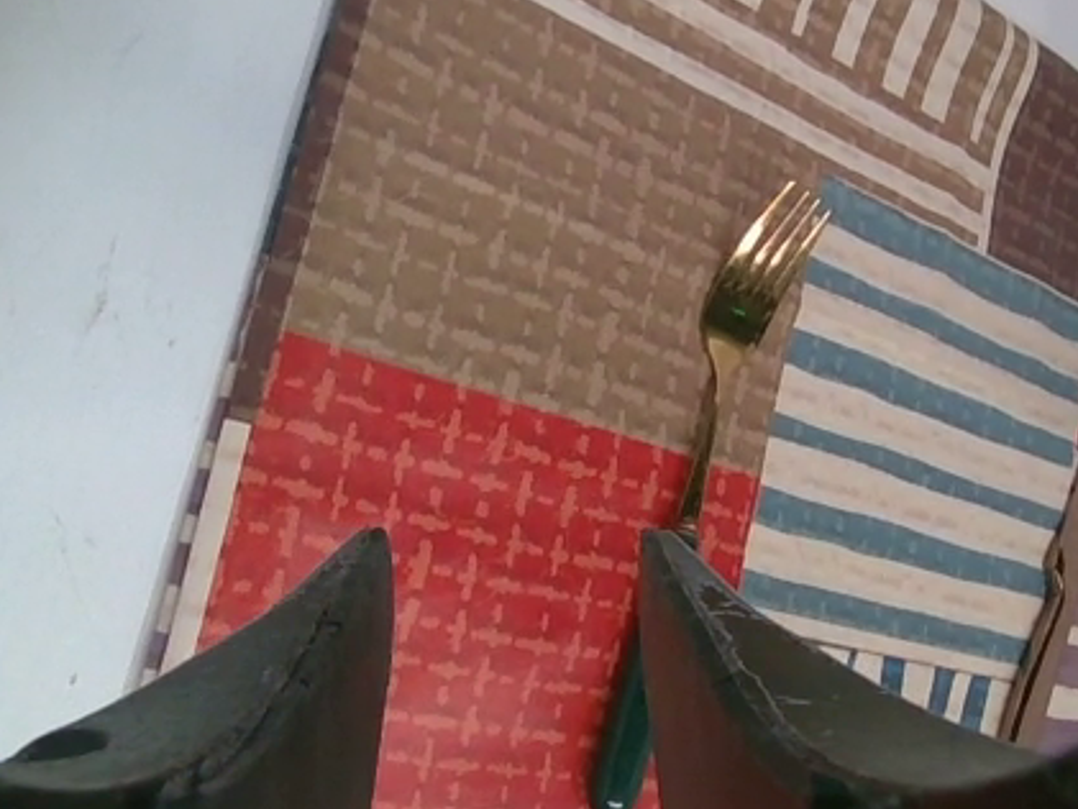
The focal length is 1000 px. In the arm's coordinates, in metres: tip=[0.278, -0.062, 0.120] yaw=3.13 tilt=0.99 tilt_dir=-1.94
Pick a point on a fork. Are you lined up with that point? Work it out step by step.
Fork: pixel (761, 270)
Spot straight below the gripper: (312, 520)
Offset right in the picture ≈ 0.140 m
Offset up in the picture ≈ 0.072 m
Picture right, in the arm's axes = (cos(yaw), sin(yaw)) = (cos(3.13), sin(3.13)) = (-1.000, 0.012)
Picture up, in the arm's axes = (-sin(yaw), cos(yaw)) = (-0.012, -1.000)
Move = offset right × picture right + offset up × picture up = 0.140 × (-1.000, 0.012) + 0.072 × (-0.012, -1.000) = (-0.141, -0.070) m
Goal = tip + move = (0.278, -0.062) + (-0.141, -0.070) = (0.137, -0.132) m
Distance to move = √((-0.141)² + (-0.070)²) = 0.157 m
Lined up (within 0.02 m)? 0.157 ≥ 0.02, so no
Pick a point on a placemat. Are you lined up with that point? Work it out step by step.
Placemat: pixel (613, 26)
Spot straight below the gripper: (312, 520)
Offset right in the picture ≈ 0.088 m
Offset up in the picture ≈ 0.139 m
Picture right, in the arm's axes = (cos(yaw), sin(yaw)) = (cos(3.13), sin(3.13)) = (-1.000, 0.012)
Picture up, in the arm's axes = (-sin(yaw), cos(yaw)) = (-0.012, -1.000)
Move = offset right × picture right + offset up × picture up = 0.088 × (-1.000, 0.012) + 0.139 × (-0.012, -1.000) = (-0.090, -0.138) m
Goal = tip + move = (0.278, -0.062) + (-0.090, -0.138) = (0.188, -0.200) m
Distance to move = √((-0.090)² + (-0.138)²) = 0.165 m
Lined up (within 0.02 m)? 0.165 ≥ 0.02, so no
